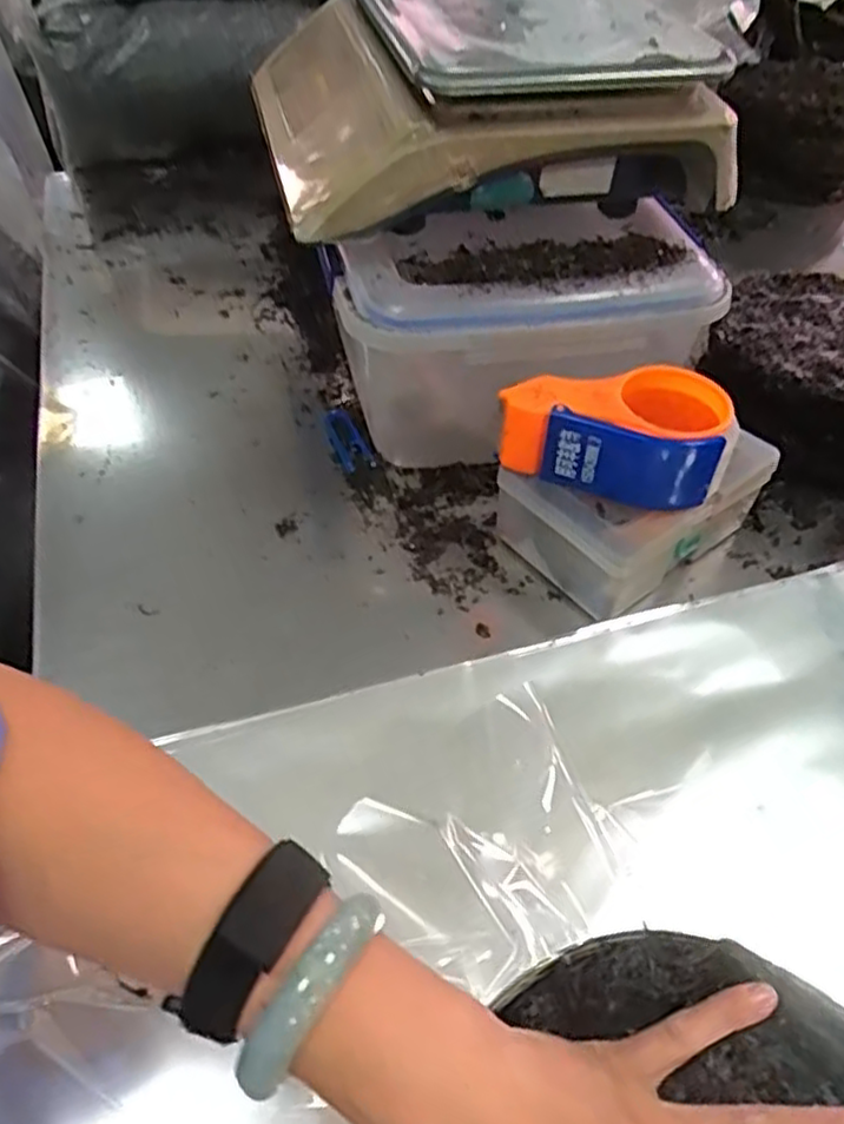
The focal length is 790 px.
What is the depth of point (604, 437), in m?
0.53
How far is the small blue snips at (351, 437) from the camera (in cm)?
69.6
